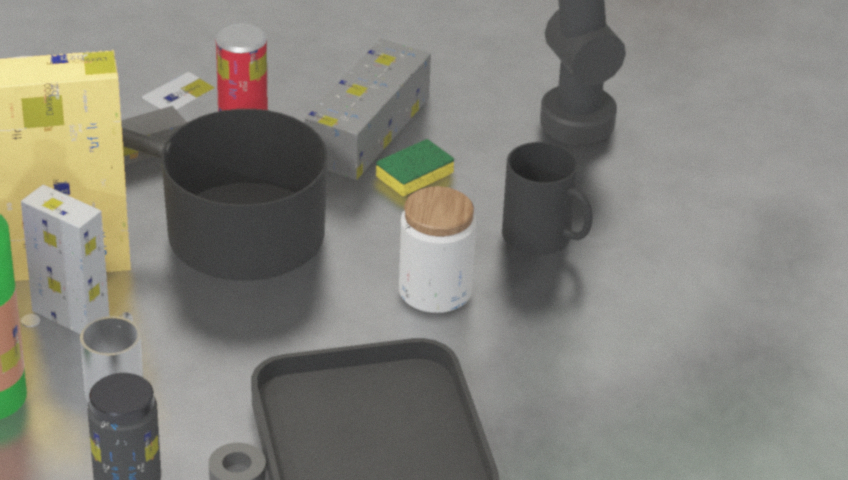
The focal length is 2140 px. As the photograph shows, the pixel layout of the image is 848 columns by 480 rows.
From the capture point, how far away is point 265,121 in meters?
2.662

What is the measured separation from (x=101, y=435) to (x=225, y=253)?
0.390 metres

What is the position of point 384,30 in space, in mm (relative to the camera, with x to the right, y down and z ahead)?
(-56, -295, 3018)

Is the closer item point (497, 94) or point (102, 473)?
point (102, 473)

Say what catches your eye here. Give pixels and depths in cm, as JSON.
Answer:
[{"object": "card", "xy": [178, 91], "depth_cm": 288.1}]

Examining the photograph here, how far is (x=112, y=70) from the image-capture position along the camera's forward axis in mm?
2419

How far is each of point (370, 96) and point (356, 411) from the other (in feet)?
1.720

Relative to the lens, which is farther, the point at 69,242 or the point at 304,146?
the point at 304,146

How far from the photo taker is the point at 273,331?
2.502 metres

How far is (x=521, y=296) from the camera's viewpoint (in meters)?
2.567

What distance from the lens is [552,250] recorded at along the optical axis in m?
2.632

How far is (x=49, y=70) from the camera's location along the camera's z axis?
2.415 meters

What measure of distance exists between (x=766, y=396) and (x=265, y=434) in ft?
1.888

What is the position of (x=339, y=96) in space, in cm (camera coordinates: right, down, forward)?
(-10.9, -18.5, 275.7)

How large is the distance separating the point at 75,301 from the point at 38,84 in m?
0.254

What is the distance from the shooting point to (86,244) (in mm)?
2405

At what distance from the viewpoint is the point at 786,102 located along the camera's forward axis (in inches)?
114.55

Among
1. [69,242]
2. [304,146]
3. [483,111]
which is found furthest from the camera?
[483,111]
